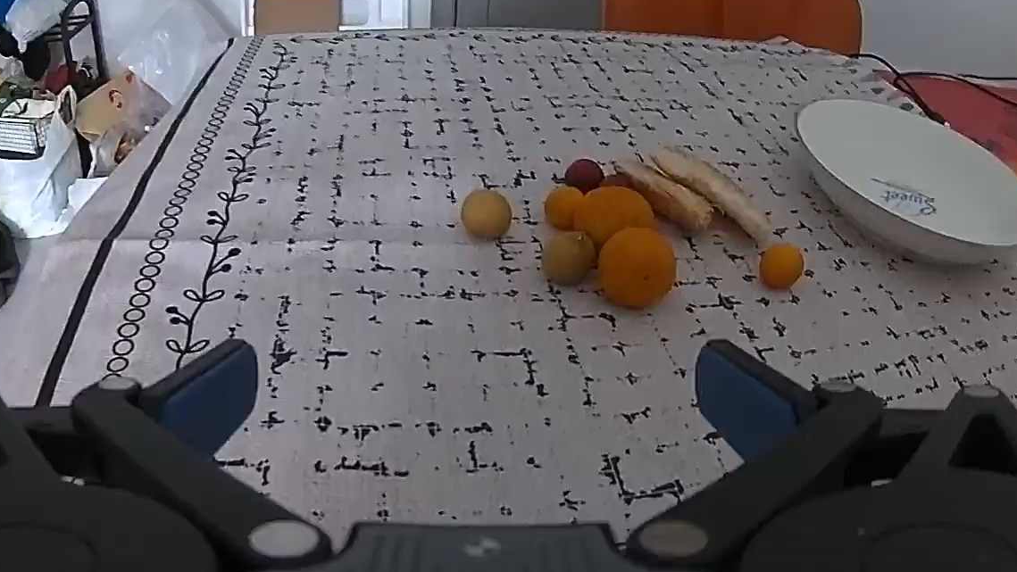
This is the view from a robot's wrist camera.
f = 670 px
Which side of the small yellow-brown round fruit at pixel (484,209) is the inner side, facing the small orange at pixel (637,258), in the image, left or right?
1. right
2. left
1
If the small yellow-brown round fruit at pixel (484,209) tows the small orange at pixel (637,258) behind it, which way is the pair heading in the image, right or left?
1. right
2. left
2
